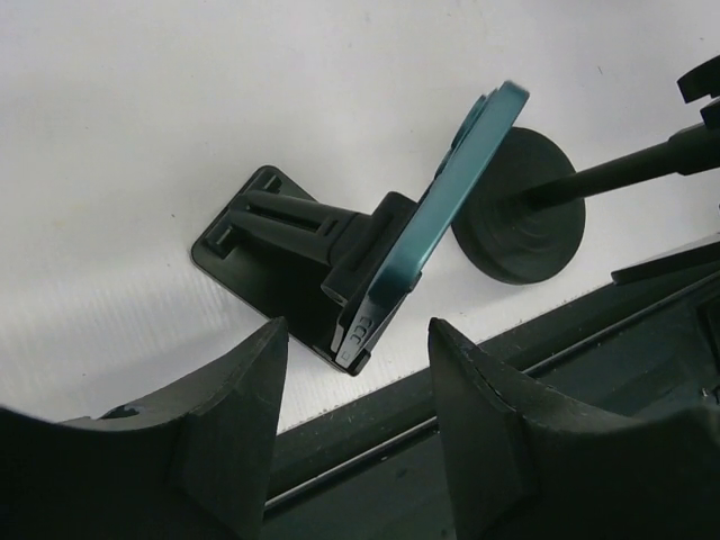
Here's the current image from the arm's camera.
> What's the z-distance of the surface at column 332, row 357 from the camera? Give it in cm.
24.7 centimeters.
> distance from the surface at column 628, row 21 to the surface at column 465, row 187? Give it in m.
0.403 meters.
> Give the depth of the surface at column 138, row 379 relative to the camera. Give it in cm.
21.7 centimeters.
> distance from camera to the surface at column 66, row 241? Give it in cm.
21.1 centimeters.
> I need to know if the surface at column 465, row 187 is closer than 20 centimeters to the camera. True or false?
True.
